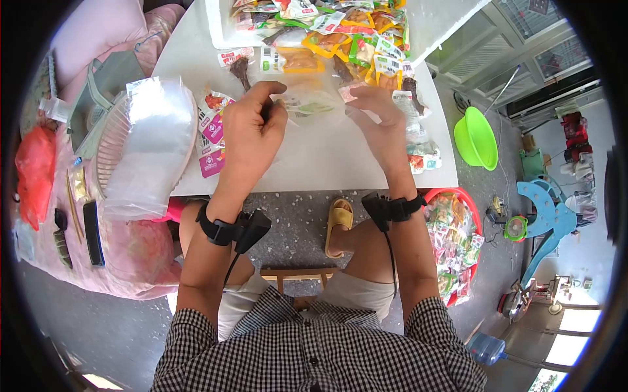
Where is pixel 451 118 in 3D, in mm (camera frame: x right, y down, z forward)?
(978, -562, 1107)

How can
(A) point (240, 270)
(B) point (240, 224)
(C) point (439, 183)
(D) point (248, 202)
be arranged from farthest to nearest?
(D) point (248, 202), (C) point (439, 183), (A) point (240, 270), (B) point (240, 224)

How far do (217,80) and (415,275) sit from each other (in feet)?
1.702

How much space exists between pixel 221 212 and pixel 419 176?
1.398 feet

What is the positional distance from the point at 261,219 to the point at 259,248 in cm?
54.6

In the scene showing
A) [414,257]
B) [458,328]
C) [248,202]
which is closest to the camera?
[414,257]

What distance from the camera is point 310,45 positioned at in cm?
34.4

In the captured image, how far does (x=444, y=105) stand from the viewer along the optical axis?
1096 mm

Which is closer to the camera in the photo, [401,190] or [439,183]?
[401,190]

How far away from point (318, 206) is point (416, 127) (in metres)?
0.530

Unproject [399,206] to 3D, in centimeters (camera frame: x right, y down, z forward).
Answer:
(13.0, 1.6, 28.9)

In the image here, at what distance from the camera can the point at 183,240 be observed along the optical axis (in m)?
0.303

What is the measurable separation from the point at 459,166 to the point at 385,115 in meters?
1.268

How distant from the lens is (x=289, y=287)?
0.777m

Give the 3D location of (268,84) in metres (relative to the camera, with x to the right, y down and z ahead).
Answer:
(-0.051, -0.122, 0.189)

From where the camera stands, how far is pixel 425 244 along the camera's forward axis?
28.3cm

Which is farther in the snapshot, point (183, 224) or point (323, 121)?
point (323, 121)

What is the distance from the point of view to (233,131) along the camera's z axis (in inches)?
7.27

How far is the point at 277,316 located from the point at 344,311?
0.471 feet

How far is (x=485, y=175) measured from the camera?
119.0 cm

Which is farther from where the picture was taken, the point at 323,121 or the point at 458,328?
the point at 458,328

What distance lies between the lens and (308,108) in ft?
0.943

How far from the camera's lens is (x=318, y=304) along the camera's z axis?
0.406 meters
